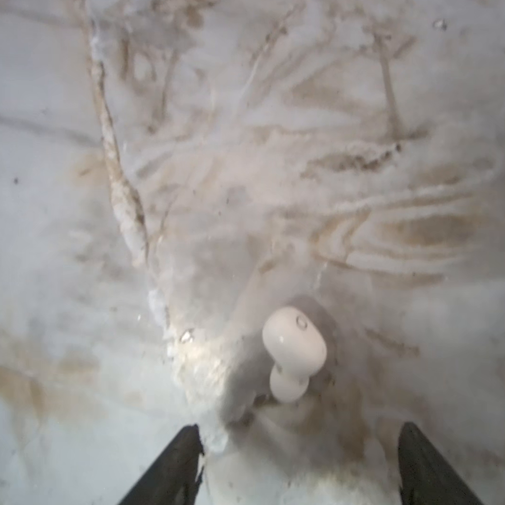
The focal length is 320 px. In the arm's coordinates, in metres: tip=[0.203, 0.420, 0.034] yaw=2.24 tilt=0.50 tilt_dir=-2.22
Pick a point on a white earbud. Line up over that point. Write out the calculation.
White earbud: pixel (292, 354)
Spot straight below the gripper: (301, 419)
Offset right in the picture ≈ -0.001 m
Offset up in the picture ≈ 0.023 m
Picture right, in the arm's axes = (cos(yaw), sin(yaw)) = (cos(2.24), sin(2.24)) = (-0.620, 0.784)
Picture up, in the arm's axes = (-sin(yaw), cos(yaw)) = (-0.784, -0.620)
Move = offset right × picture right + offset up × picture up = -0.001 × (-0.620, 0.784) + 0.023 × (-0.784, -0.620) = (-0.017, -0.015) m
Target = tip + move = (0.203, 0.420) + (-0.017, -0.015) = (0.186, 0.405) m
Length of the move = √((-0.017)² + (-0.015)²) = 0.023 m
Lined up before the move (within 0.02 m)? 0.023 ≥ 0.02, so no
